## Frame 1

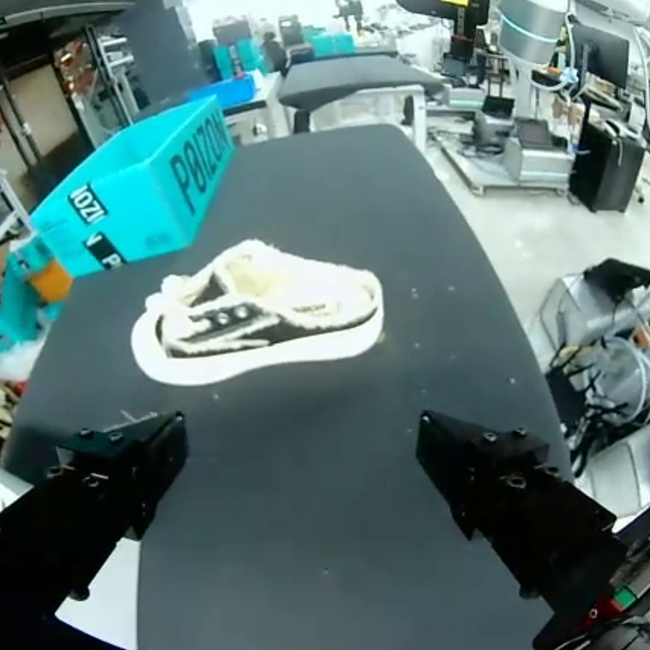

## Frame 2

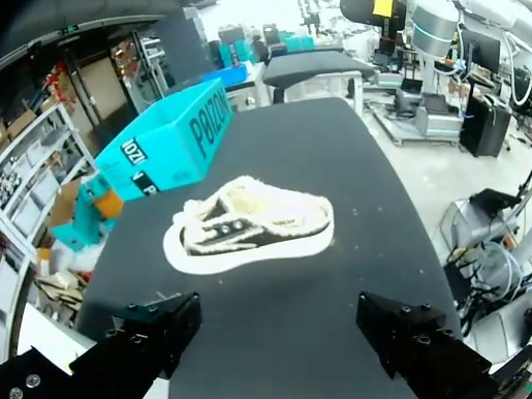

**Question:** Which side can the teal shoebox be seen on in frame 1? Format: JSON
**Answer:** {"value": "left"}

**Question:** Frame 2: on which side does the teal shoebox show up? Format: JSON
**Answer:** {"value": "left"}

